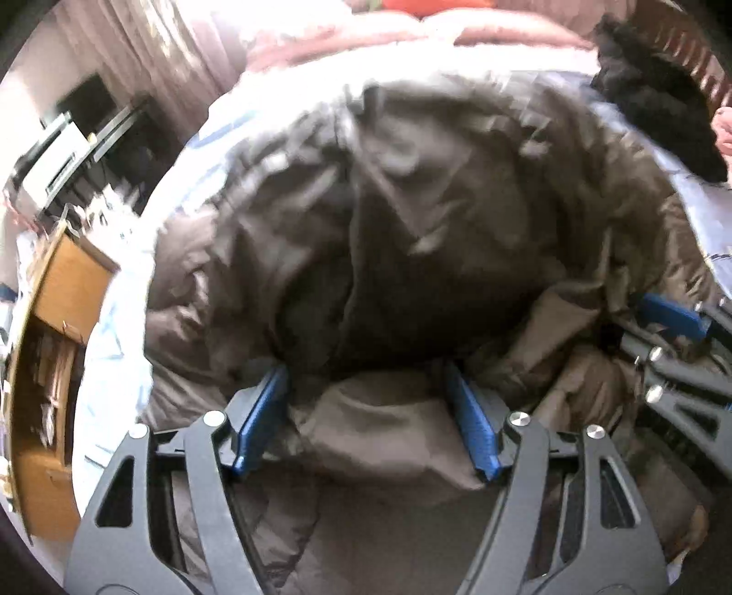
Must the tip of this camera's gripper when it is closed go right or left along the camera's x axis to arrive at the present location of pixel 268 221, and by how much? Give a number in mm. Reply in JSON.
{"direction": "left", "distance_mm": 35}

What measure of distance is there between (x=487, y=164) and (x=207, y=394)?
0.698ft

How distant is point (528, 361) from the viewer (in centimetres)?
9.4

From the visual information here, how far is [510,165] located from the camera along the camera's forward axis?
8.9 cm

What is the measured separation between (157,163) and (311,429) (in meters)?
1.72

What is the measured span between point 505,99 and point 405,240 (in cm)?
8.5

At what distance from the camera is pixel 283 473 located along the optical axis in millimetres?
146

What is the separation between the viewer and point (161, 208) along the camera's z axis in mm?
381

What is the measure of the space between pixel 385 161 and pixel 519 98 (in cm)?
7.9

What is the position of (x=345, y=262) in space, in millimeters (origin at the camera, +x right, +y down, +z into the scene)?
(-7, -10, 95)

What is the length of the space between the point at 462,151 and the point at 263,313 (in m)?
0.09

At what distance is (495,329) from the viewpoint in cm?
10.4

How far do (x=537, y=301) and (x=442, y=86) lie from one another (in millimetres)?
98

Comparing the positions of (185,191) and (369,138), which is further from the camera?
(185,191)

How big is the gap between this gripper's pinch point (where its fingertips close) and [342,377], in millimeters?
28

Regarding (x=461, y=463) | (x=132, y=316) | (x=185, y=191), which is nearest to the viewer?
(x=461, y=463)

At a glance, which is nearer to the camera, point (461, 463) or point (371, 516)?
point (461, 463)

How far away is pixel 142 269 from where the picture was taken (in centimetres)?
31.1

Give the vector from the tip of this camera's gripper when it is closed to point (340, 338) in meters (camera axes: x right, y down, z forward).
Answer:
(-0.009, -0.018, -0.032)

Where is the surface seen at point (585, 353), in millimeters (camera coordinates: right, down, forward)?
(102, 29, 98)

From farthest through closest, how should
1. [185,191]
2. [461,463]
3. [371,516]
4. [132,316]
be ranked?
1. [185,191]
2. [132,316]
3. [371,516]
4. [461,463]

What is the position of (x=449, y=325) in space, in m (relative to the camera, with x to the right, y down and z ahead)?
(0.030, 0.012, 0.098)

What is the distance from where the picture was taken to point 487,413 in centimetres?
8.0

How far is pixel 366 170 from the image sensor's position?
0.09m

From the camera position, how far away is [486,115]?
0.09 m

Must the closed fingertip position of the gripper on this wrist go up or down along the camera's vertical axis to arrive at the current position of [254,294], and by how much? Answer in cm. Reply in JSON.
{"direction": "up", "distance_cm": 3.4}

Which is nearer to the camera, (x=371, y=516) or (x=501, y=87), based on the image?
(x=501, y=87)
